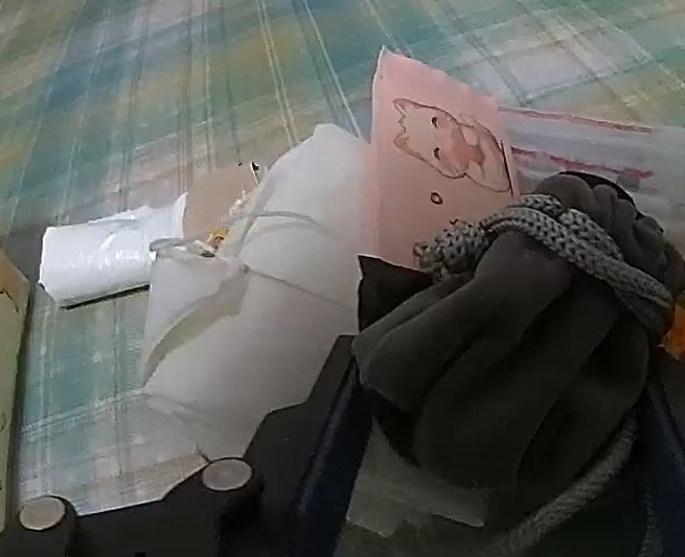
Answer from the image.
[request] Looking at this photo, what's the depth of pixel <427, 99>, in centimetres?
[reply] Pixel <427, 99> appears at a camera distance of 16.1 cm.
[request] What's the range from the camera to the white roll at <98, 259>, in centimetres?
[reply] From where the picture was taken, the white roll at <98, 259> is about 21.1 cm away.
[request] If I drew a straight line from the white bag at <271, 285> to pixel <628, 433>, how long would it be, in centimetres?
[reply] Measured point to point, the white bag at <271, 285> and pixel <628, 433> are 7.2 cm apart.
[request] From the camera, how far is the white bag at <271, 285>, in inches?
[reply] The white bag at <271, 285> sits 5.0 in from the camera.
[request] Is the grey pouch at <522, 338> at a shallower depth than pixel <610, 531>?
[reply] Yes.
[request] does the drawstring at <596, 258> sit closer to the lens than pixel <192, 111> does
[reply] Yes.
